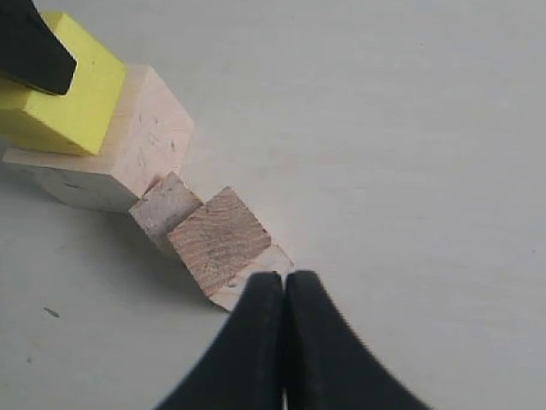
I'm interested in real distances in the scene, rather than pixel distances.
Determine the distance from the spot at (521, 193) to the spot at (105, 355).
0.282 metres.
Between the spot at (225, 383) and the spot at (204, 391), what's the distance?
0.003 metres.
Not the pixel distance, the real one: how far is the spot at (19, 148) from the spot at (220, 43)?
0.176 metres.
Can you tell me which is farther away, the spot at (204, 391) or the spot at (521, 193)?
The spot at (521, 193).
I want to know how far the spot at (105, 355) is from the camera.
0.396 metres.
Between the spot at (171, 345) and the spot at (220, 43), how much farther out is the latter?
0.080 metres.
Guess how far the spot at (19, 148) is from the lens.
0.375 metres.
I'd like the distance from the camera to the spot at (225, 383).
0.080 metres.
